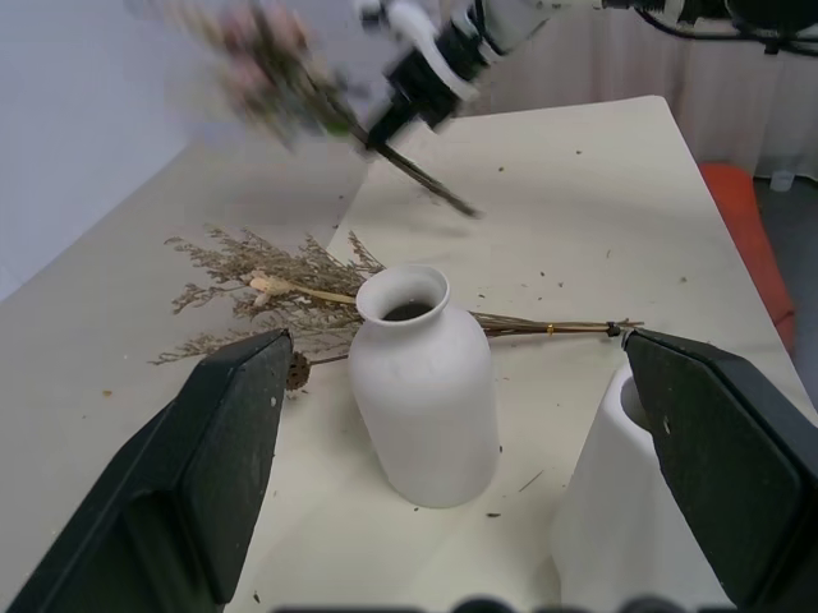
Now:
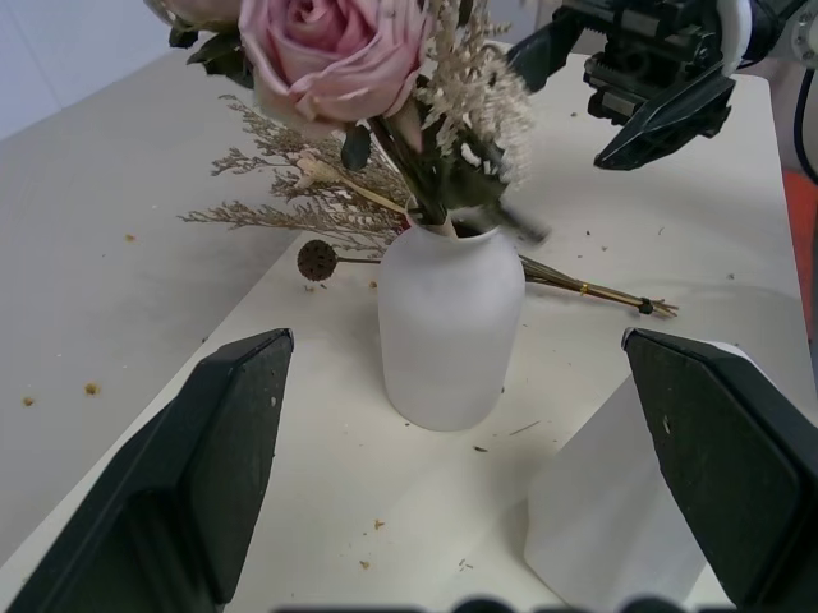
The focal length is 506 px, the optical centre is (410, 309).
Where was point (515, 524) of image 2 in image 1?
[549, 581]
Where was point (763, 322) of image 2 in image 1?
[725, 315]
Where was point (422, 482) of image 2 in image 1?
[446, 563]
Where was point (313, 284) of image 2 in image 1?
[293, 392]
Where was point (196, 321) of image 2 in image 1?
hidden
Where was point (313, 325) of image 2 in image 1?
[304, 433]
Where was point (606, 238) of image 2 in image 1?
[559, 276]
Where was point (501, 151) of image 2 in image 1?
moved
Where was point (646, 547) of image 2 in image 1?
[671, 568]
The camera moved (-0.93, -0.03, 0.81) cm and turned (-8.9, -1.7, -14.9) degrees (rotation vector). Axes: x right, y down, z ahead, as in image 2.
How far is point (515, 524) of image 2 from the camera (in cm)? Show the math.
In image 1: (549, 581)
Lens distortion: small
Without the rotation = (549, 581) rotated by (8.9, 1.7, 14.9) degrees = (494, 515)
Disparity in x = 494 − 515 = -21 px
Pixels from centre = 494 − 410 = 84 px
Depth = (focal length × move right − pixels from centre × move ahead) ÷ disparity = (506 × (-0.93) − 84 × 0.81) ÷ (-21) = (-470.58 − 68.04) ÷ (-21) = -538.62 ÷ (-21) = 25.6 cm
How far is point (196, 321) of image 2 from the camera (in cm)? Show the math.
In image 1: hidden, so can't triangulate
Depth by eye ≈ 35.3 cm
